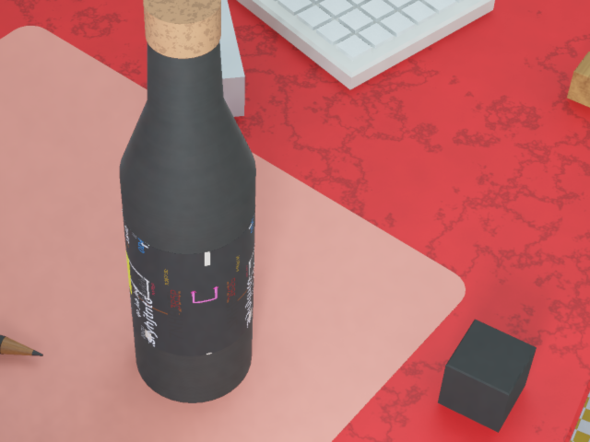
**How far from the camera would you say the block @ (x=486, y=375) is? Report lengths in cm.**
From the viewpoint of this photo, the block @ (x=486, y=375) is 62.5 centimeters away.

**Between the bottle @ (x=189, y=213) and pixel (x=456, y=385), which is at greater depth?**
Of the bottle @ (x=189, y=213) and pixel (x=456, y=385), the more remote from the camera is pixel (x=456, y=385).

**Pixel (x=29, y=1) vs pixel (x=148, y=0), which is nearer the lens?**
Weighing pixel (x=29, y=1) against pixel (x=148, y=0) for camera distance, the nearer is pixel (x=148, y=0).

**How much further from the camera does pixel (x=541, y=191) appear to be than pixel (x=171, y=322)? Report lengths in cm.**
The depth of pixel (x=541, y=191) minus the depth of pixel (x=171, y=322) comes out to 15.7 centimeters.

